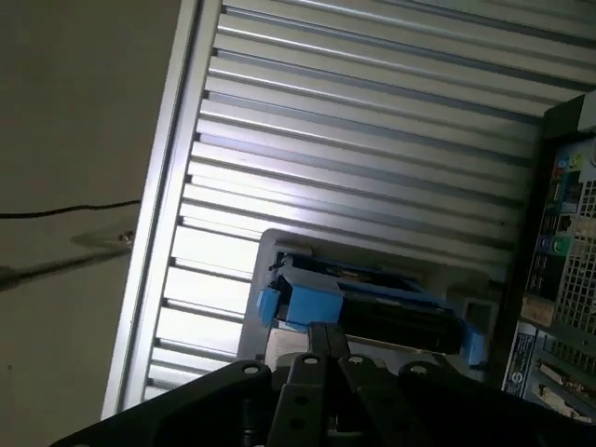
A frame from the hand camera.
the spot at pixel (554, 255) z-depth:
300 millimetres
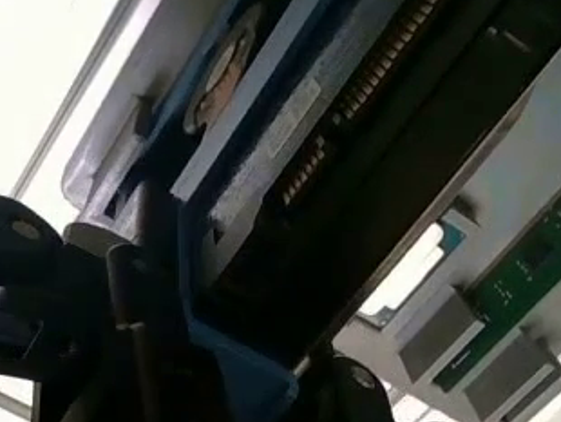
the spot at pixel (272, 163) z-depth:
109 millimetres
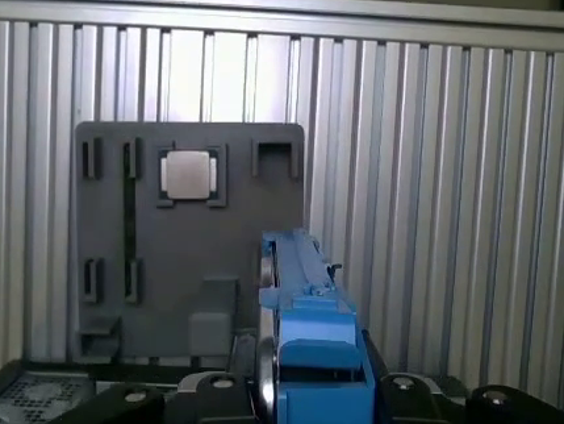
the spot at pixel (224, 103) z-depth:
468 millimetres
